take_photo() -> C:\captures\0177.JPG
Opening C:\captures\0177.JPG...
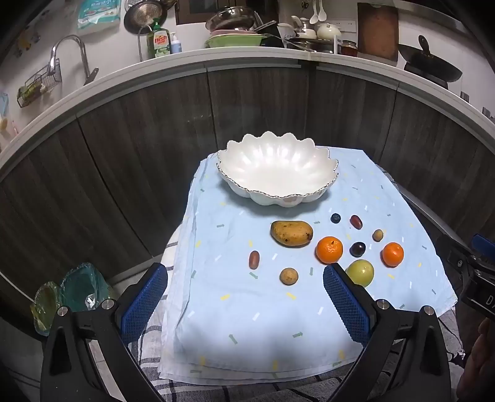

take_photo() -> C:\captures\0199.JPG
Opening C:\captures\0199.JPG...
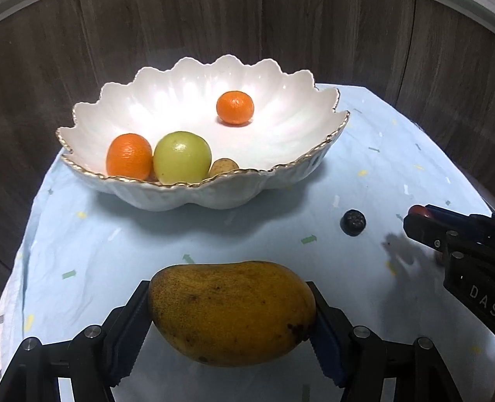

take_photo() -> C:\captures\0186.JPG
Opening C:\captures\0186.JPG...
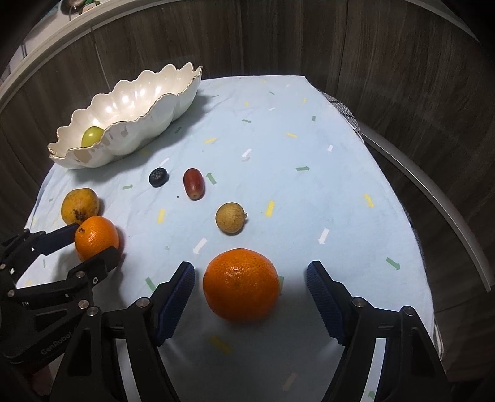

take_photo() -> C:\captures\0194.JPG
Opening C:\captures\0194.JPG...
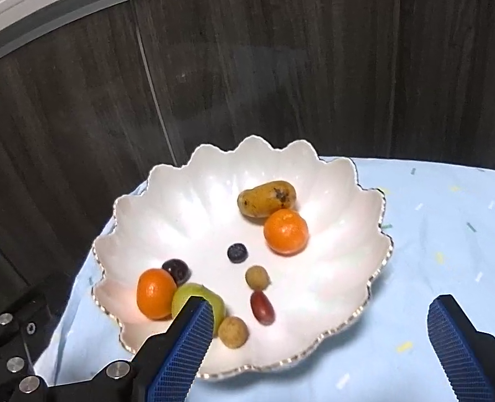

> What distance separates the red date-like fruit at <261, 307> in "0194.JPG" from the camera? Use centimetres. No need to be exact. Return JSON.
{"result_cm": 29}
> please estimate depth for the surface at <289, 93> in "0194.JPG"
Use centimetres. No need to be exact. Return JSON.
{"result_cm": 55}
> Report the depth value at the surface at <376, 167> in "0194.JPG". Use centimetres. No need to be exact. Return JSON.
{"result_cm": 43}
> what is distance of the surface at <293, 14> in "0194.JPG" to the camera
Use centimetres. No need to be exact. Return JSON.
{"result_cm": 47}
